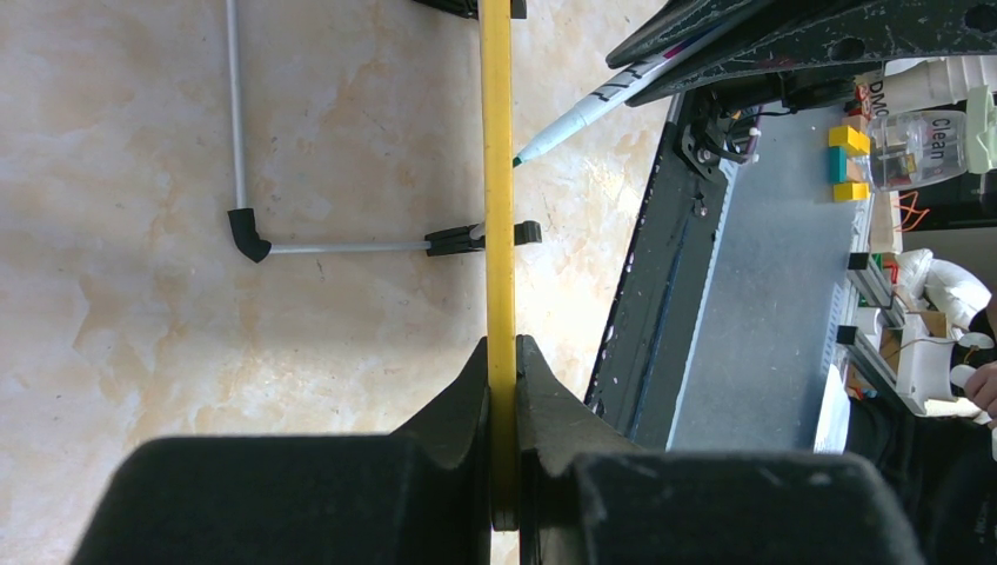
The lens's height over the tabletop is 0.26 m.
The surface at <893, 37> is 0.22 m above the tabletop.
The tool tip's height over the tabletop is 0.15 m.
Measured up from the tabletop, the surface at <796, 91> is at 0.09 m.
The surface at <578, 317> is 0.00 m above the tabletop.
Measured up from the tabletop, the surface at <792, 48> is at 0.20 m.
